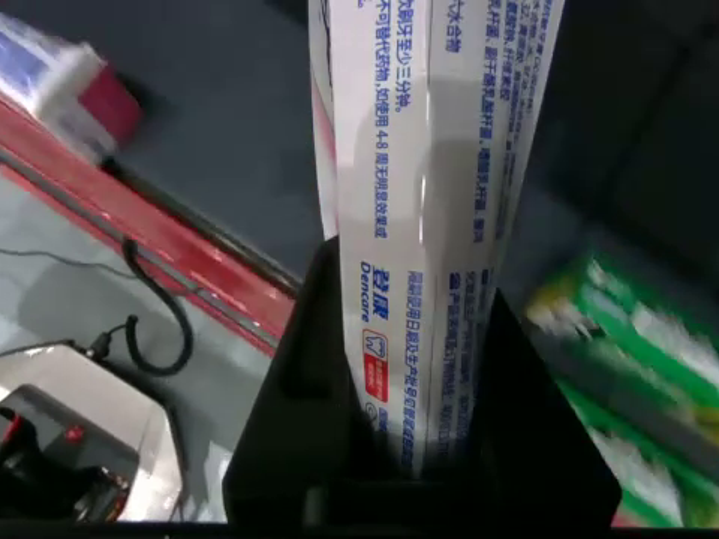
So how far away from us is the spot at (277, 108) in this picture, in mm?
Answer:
About 296 mm.
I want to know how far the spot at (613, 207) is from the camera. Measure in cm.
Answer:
It's about 31.8 cm away.
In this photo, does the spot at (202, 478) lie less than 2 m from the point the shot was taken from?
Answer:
Yes.
